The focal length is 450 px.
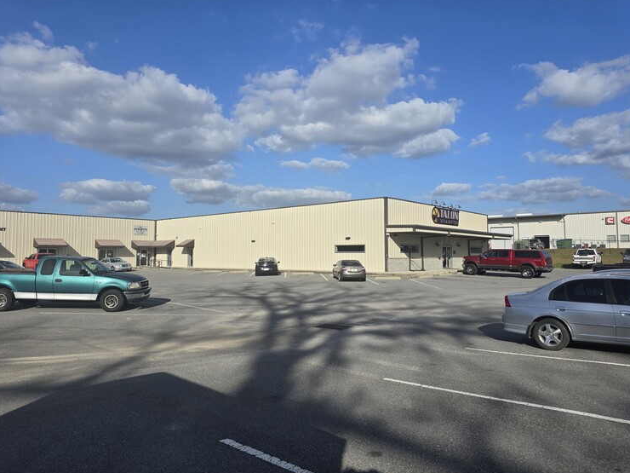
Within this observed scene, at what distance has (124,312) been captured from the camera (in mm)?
14366

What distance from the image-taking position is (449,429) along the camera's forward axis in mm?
4665

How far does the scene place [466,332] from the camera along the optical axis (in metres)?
10.5

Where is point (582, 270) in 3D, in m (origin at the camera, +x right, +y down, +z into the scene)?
(22.68, 2.89, 37.78)

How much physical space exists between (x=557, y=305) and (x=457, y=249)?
35002 millimetres

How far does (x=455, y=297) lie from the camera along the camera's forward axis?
730 inches

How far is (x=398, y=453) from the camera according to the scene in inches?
161

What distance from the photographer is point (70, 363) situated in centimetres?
784

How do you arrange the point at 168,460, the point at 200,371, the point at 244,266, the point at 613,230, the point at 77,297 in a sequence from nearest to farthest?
1. the point at 168,460
2. the point at 200,371
3. the point at 77,297
4. the point at 244,266
5. the point at 613,230

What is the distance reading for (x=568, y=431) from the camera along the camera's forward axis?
459 centimetres

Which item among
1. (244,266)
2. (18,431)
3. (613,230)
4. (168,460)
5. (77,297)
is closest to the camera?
(168,460)

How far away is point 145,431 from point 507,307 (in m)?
7.16

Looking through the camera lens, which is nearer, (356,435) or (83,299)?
(356,435)

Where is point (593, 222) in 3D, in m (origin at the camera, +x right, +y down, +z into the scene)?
(38.27, -1.97, 61.14)

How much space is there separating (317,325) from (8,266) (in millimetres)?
18800

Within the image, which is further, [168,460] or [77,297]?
[77,297]

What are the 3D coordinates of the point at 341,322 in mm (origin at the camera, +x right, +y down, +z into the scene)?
(746, 2393, 12451)

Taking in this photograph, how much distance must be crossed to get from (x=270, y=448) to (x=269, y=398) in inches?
61.1

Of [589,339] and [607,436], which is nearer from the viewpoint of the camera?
[607,436]

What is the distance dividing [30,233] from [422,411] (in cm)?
5255

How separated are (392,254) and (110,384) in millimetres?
30419

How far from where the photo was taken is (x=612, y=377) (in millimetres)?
6532

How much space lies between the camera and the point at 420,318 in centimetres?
1297
